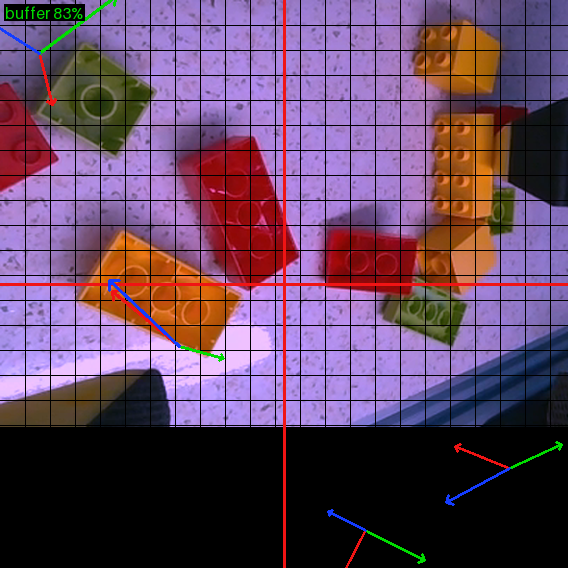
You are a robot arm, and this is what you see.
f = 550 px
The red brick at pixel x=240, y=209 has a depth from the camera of 9.6 inches.
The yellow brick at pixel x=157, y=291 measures 1.2 inches across.
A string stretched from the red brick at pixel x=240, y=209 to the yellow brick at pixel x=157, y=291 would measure 1.9 inches.
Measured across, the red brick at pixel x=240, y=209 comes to 1.4 inches.
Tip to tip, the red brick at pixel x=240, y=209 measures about 2.6 inches.
